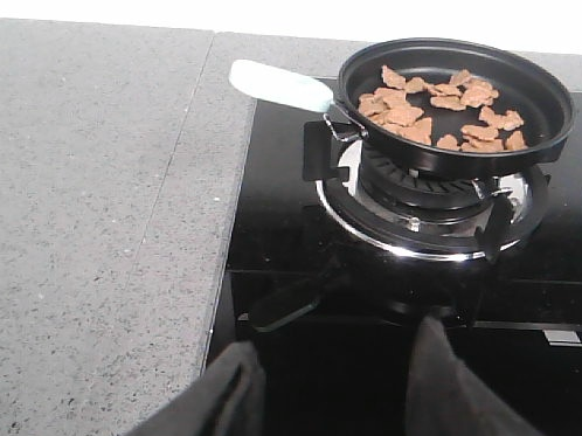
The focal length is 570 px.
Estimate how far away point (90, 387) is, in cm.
31.5
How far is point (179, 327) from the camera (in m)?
0.348
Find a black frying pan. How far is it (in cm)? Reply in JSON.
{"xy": [528, 90], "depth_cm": 43.4}
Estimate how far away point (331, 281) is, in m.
0.380
